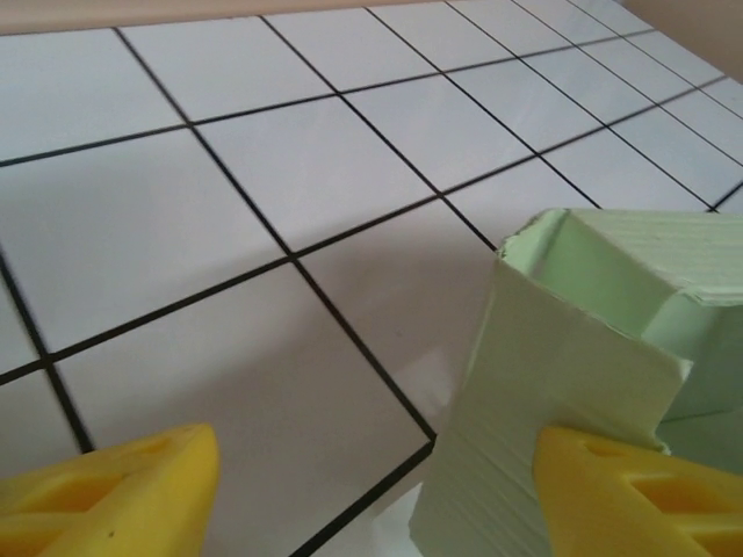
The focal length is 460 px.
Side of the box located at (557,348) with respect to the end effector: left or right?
right

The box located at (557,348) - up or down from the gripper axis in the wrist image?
up

